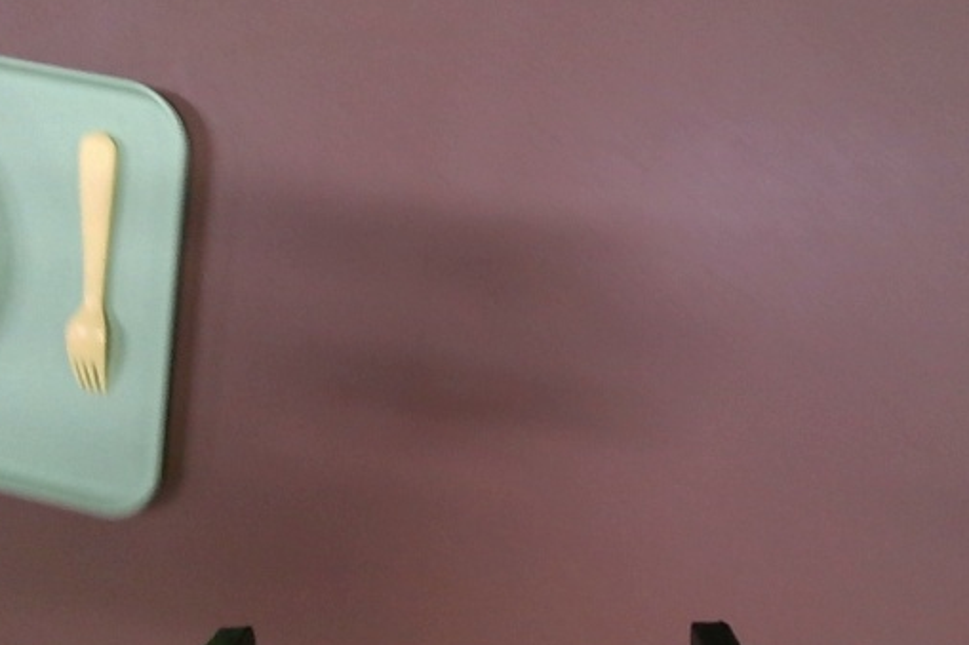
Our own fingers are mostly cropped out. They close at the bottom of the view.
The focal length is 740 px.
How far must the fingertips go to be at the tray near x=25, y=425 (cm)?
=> approximately 44 cm
